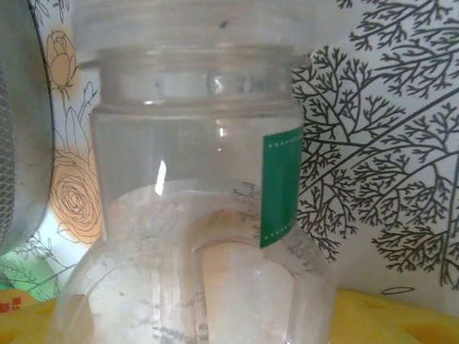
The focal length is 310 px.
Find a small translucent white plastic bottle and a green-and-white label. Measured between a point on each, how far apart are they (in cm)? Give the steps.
Small translucent white plastic bottle: pixel (202, 285), depth ~ 7.2 cm
Green-and-white label: pixel (281, 147), depth ~ 7.9 cm
Gap across the image ~ 3.9 cm
Depth gap = 7.9 - 7.2 = 0.7 cm
Total distance = sqrt(gap across the image**2 + depth gap**2) = sqrt(3.9**2 + 0.7**2) = 4.0 cm
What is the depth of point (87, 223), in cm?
13.8
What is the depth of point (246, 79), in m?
0.081
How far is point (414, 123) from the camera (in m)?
0.067
